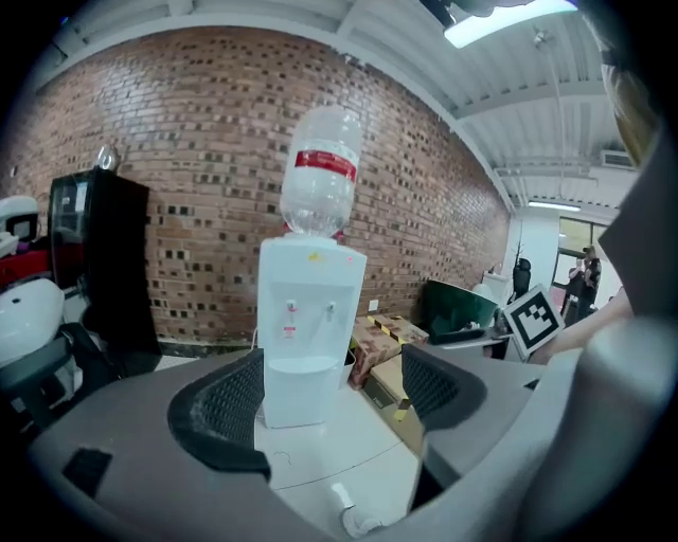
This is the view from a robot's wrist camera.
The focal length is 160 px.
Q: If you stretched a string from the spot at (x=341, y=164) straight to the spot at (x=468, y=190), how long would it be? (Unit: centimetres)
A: Looks like 221.8 centimetres.
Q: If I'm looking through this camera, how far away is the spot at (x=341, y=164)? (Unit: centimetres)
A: Roughly 42.6 centimetres.
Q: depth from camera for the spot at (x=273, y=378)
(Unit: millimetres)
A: Somewhere near 459 millimetres.
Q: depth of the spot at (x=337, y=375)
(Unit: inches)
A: Roughly 21.3 inches.
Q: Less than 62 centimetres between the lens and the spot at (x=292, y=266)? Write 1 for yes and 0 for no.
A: 1
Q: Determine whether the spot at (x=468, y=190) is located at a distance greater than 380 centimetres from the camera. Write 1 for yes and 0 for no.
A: 0
